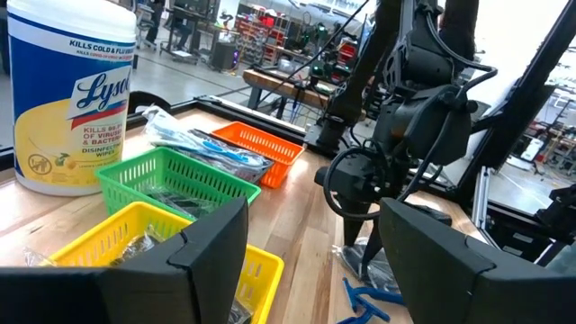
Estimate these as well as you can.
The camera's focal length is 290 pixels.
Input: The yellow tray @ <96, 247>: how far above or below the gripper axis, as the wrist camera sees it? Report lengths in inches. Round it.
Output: Shift 4 in down to line up.
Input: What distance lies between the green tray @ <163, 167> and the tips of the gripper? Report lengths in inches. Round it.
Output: About 14 in.
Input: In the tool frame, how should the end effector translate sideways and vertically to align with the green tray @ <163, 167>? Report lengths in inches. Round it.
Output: You'd move 7 in left and 3 in down.
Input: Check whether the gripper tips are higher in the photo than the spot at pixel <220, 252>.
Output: Yes.
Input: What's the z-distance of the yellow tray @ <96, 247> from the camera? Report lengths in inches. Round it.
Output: Approximately 9 in.
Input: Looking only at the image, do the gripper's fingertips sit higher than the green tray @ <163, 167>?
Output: No.
